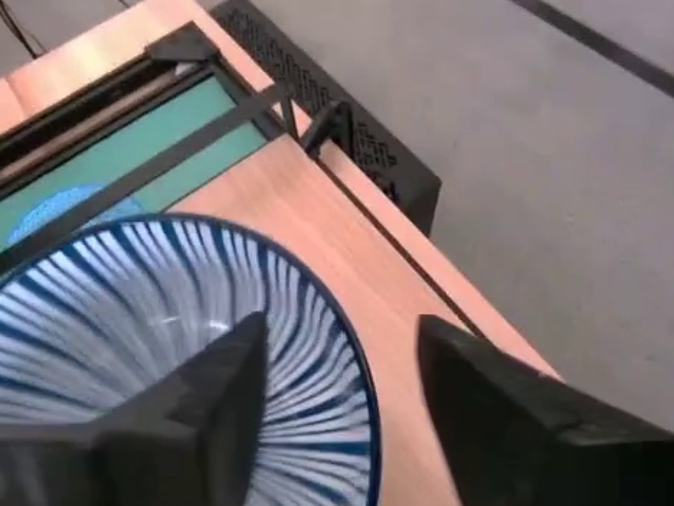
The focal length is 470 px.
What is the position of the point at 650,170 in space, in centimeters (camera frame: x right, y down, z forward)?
(80.5, -21.2, 126.1)

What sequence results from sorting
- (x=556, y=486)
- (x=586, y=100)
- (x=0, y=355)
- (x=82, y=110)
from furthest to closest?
(x=586, y=100), (x=82, y=110), (x=0, y=355), (x=556, y=486)

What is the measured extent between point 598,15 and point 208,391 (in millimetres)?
1841

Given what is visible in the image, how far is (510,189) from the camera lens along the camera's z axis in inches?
49.38

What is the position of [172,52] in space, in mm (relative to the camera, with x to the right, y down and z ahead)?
(-163, -197, 446)

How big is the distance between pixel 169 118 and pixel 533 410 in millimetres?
429

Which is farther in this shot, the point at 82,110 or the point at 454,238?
the point at 454,238

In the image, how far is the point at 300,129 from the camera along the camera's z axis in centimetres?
41.0

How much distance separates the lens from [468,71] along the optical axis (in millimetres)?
1443

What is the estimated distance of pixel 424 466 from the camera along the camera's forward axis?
17.3cm

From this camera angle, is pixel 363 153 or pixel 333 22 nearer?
pixel 363 153

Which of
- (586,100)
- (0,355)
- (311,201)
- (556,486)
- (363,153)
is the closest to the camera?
(556,486)

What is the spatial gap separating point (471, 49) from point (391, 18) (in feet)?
0.967

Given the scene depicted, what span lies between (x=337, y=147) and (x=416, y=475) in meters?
0.282

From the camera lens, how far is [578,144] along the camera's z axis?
1.305 metres

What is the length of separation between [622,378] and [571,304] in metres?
0.181

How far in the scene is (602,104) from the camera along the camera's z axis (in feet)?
4.467

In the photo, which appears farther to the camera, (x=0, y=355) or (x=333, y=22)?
(x=333, y=22)

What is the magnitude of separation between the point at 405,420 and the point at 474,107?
1.346 m

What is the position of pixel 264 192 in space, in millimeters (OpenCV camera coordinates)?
(-36, -30, 227)

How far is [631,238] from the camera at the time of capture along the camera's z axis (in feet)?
3.873

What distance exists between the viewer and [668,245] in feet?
3.831

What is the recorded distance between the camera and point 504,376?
0.075 meters
